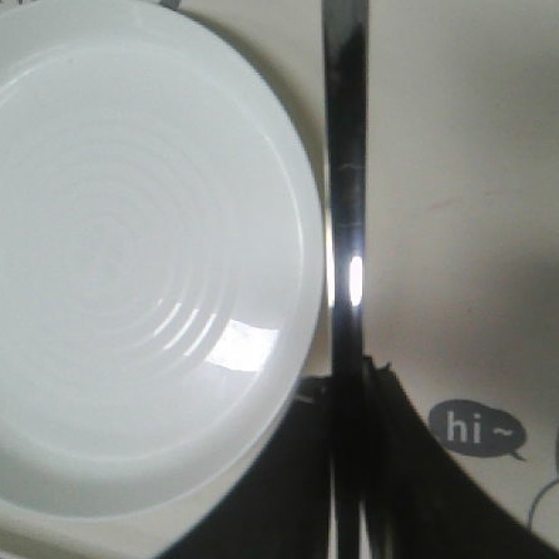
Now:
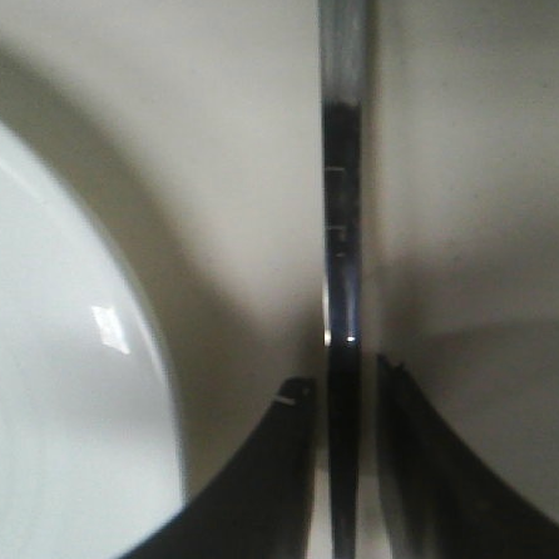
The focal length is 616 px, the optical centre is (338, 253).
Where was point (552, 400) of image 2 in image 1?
[531, 292]
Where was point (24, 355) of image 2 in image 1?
[229, 221]
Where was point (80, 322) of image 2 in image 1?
[268, 204]
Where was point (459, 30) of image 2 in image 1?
[507, 75]
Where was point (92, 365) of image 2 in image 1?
[268, 230]
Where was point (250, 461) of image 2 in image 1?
on the gripper
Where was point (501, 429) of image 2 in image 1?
[499, 306]
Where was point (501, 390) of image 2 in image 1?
[502, 282]
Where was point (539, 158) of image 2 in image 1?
[542, 150]
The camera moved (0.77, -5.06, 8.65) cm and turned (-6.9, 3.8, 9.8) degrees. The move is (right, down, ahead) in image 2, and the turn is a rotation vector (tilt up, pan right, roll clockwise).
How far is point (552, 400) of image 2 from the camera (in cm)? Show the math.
Same point in image 1: (531, 292)
Lens distortion: small
Corrected for the turn = (531, 292) rotated by (6.9, -3.8, -9.8) degrees = (485, 189)
Parallax in y = 189 − 400 = -211 px
Pixels from centre = 189 − 253 = -64 px
Depth = (focal length × move down − pixels from centre × move ahead) / parallax = (616 × (-5.06) − (-64) × 8.65) / (-211) = (-3116.96 − (-553.6)) / (-211) = -2563.36 / (-211) = 12.1 cm
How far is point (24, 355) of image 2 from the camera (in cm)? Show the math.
Same point in image 1: (229, 221)
Lens distortion: small
Corrected for the turn = (229, 221) rotated by (6.9, -3.8, -9.8) degrees = (174, 168)
Parallax in y = 168 − 355 = -187 px
Pixels from centre = 168 − 253 = -85 px
Depth = (focal length × move down − pixels from centre × move ahead) / parallax = (616 × (-5.06) − (-85) × 8.65) / (-187) = (-3116.96 − (-735.25)) / (-187) = -2381.71 / (-187) = 12.7 cm
